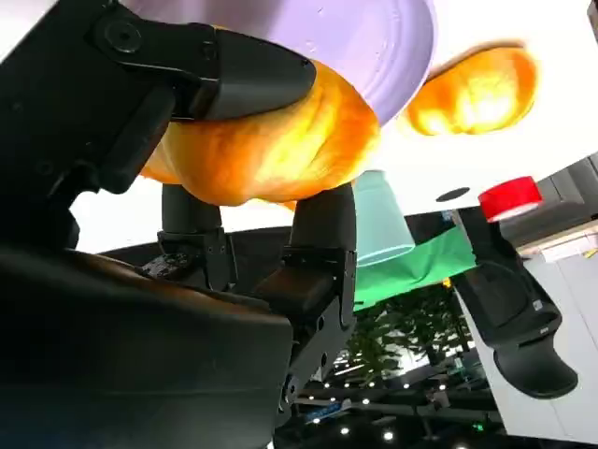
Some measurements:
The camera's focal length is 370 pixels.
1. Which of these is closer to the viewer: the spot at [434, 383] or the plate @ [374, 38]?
plate @ [374, 38]
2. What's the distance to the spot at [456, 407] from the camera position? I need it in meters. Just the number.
4.07
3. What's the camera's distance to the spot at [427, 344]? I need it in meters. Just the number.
3.68
